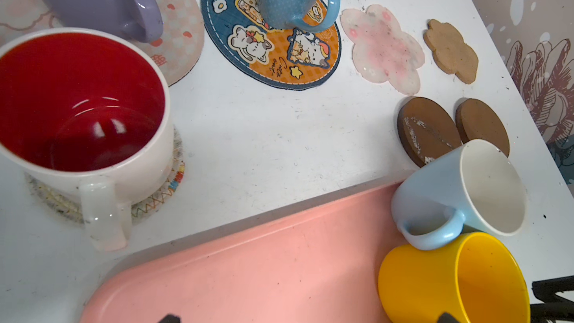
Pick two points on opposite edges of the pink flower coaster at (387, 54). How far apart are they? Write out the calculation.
Real size ~ 15.8 cm
Edge pixels: (345, 10), (418, 90)
Size in pixels = sqrt((418 - 345)**2 + (90 - 10)**2) = 108 px
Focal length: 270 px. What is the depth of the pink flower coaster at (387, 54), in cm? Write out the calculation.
Depth = focal length * real size / size in pixels = 270 * 15.8 / 108 = 39.5 cm
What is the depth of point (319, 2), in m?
0.38
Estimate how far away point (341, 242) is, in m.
0.27
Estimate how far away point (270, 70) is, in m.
0.30
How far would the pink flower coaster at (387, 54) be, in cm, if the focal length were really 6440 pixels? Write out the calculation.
Depth = focal length * real size / size in pixels = 6440 * 15.8 / 108 = 942.1 cm
